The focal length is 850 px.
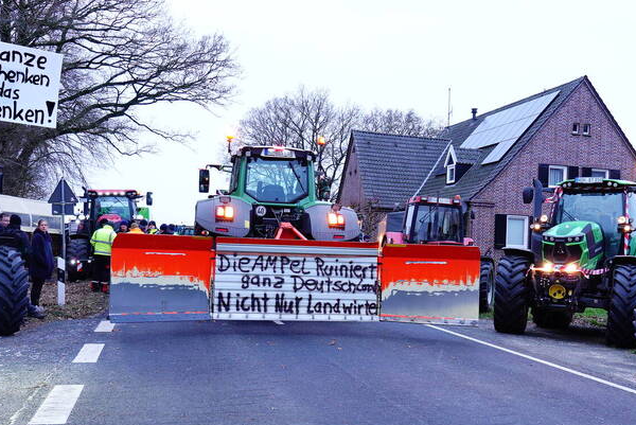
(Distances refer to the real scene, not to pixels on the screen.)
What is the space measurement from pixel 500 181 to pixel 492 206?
3.51 feet

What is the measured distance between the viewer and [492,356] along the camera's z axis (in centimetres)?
1080

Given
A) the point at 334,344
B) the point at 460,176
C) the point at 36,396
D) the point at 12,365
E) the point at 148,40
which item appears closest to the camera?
the point at 36,396

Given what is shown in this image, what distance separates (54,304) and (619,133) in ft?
91.5

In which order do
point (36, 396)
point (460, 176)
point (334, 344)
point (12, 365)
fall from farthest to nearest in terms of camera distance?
point (460, 176) > point (334, 344) > point (12, 365) > point (36, 396)

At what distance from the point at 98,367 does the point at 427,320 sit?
4.96 m

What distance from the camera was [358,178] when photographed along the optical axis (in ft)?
144

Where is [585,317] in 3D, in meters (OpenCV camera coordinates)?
(5.79, 2.27, 18.23)

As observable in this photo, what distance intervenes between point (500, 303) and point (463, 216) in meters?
7.16

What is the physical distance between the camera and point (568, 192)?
15.2m

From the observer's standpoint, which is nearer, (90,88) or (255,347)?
(255,347)

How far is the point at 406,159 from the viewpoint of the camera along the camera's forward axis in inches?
1730

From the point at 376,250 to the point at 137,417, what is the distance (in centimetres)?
600

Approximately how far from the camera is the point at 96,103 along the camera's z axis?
32195 millimetres

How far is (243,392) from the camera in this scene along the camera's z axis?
25.3 feet

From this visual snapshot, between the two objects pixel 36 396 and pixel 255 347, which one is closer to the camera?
pixel 36 396

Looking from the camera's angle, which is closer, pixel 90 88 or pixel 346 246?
pixel 346 246

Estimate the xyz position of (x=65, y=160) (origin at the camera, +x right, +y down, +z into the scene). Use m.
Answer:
(-10.34, -2.11, 35.34)

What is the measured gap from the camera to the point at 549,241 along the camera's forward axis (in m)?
14.5

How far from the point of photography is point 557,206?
15.1 m

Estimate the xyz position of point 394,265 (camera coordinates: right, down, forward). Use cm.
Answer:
(110, 76, 1210)

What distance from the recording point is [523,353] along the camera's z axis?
37.8 ft

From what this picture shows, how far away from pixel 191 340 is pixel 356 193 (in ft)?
110
